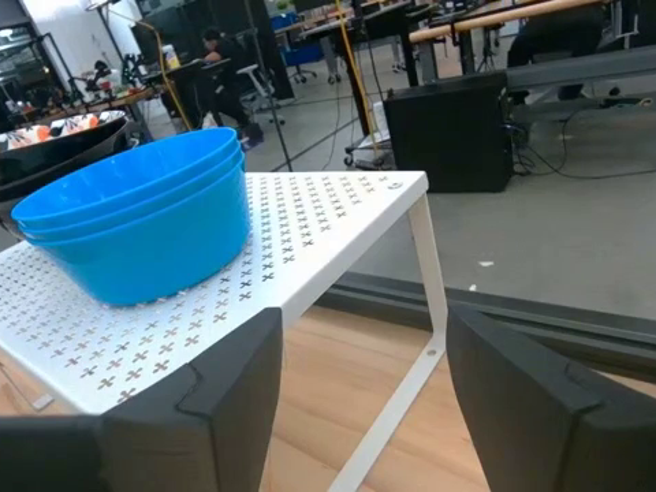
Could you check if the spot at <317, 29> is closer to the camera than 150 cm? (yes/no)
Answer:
no
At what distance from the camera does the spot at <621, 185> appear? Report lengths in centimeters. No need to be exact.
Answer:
227 cm
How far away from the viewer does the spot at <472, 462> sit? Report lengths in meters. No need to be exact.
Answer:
0.26 m
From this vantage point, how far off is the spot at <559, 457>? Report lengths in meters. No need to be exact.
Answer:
0.06 m
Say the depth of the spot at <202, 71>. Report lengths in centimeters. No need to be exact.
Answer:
449 cm
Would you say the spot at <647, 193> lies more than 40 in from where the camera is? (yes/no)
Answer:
yes
